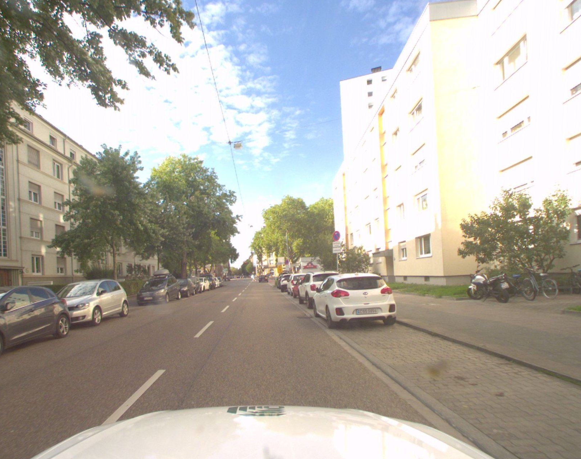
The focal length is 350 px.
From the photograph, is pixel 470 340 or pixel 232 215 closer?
pixel 470 340

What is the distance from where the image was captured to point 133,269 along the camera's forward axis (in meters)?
43.1

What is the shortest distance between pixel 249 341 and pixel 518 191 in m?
13.5

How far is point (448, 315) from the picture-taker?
10.3 meters

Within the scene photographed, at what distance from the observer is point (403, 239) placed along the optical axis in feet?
88.1

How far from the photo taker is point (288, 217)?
74641mm

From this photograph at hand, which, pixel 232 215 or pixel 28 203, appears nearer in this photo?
pixel 28 203

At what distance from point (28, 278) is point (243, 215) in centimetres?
2749

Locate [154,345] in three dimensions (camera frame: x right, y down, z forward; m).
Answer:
(-2.94, 2.45, 7.02)

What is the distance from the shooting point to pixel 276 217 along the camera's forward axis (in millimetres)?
72955

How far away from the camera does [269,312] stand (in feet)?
44.9

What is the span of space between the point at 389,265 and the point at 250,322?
22.5 meters

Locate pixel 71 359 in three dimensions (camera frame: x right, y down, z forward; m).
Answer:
(-3.99, 2.31, 5.74)

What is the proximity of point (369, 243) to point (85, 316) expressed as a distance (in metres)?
30.3

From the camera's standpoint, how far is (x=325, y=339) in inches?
352

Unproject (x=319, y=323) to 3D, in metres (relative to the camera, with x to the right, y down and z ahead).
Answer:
(0.83, 2.83, 10.52)

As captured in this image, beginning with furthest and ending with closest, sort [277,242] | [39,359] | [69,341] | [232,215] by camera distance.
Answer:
[277,242]
[232,215]
[69,341]
[39,359]

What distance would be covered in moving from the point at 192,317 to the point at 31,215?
23.7 m

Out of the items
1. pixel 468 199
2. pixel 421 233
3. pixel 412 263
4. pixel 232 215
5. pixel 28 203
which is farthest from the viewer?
pixel 232 215

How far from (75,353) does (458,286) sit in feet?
55.0

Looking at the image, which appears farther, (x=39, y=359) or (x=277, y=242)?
(x=277, y=242)

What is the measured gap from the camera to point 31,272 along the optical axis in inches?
1027

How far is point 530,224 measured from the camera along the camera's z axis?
15214 millimetres
